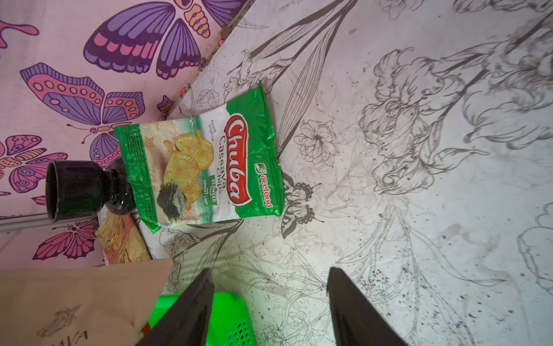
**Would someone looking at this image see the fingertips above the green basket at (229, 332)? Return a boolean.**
True.

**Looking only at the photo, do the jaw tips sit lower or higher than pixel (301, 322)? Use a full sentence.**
In the photo, the jaw tips appear higher than pixel (301, 322).

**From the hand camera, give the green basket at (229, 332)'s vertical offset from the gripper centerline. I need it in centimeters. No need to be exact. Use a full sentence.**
According to the wrist camera, the green basket at (229, 332) sits relative to the claw's center line at 21 centimetres down.

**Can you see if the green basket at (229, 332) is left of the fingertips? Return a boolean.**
true

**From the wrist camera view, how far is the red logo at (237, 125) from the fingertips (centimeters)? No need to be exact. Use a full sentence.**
The distance separating the red logo at (237, 125) from the fingertips is 26 centimetres.

